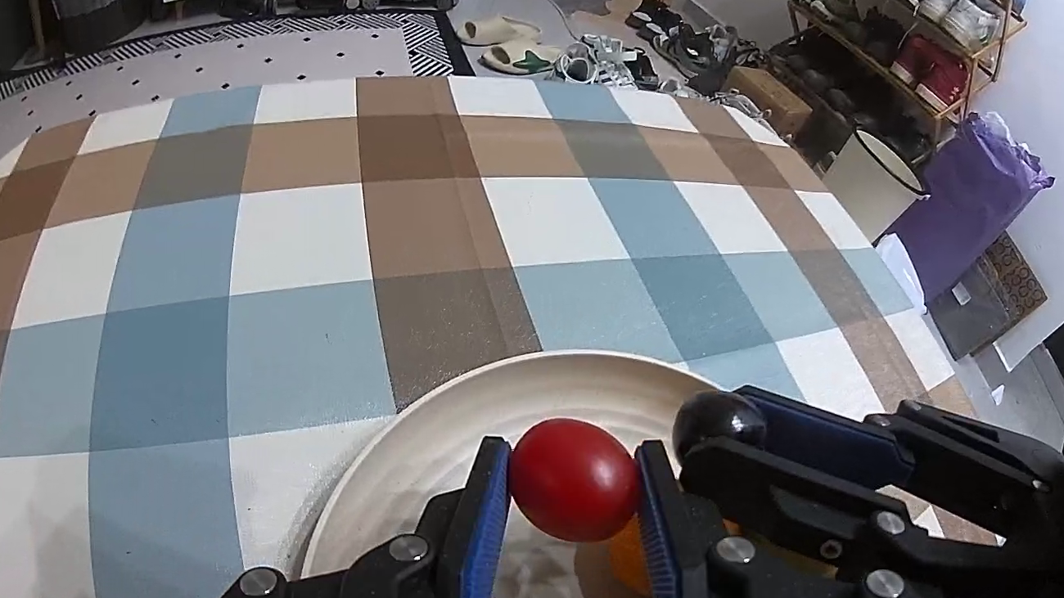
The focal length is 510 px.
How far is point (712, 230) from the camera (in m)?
0.32
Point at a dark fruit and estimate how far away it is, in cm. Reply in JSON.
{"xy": [710, 414], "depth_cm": 12.0}
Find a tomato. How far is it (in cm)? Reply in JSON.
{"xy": [574, 480], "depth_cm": 10.7}
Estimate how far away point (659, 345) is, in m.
0.25
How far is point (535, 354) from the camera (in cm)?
18.6
